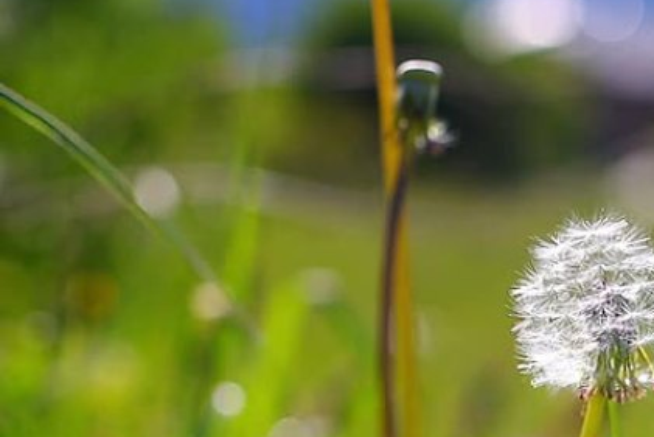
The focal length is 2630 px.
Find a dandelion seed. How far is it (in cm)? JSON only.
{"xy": [597, 310], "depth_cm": 55.7}
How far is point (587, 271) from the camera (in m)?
0.574
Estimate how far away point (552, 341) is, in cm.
55.4
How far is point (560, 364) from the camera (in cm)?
55.4
